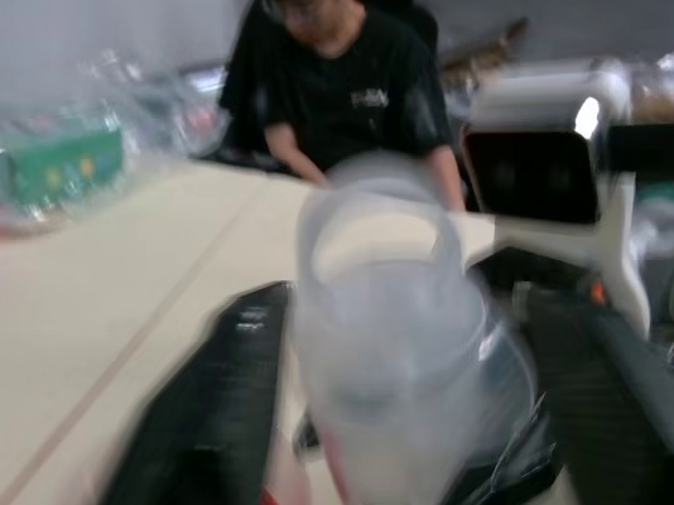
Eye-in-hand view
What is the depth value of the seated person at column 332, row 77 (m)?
1.085 meters
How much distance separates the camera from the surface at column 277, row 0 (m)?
0.986 meters
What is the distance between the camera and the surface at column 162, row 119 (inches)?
25.2 inches
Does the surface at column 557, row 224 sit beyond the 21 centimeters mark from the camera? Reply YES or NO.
NO
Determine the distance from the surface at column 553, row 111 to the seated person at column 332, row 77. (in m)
1.005 meters
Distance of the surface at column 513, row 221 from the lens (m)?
0.171 meters
